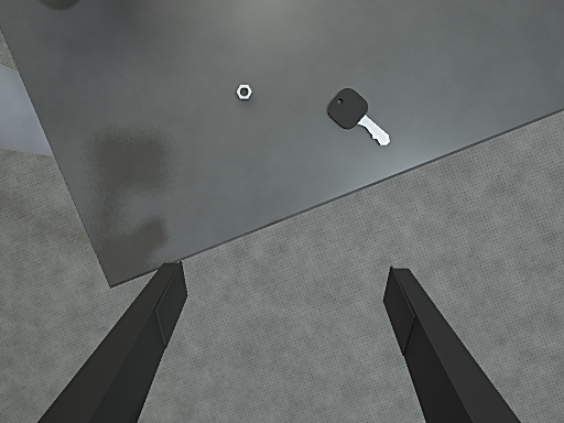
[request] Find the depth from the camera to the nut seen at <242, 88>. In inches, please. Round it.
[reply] Approx. 9 inches
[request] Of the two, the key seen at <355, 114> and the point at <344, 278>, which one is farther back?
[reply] The point at <344, 278>
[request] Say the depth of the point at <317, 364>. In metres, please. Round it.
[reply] Approx. 0.98 metres
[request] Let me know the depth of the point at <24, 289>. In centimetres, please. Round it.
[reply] Approx. 101 centimetres
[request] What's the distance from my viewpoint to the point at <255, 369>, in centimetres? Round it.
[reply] Approx. 99 centimetres
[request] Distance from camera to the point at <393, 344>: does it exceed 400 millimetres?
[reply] Yes
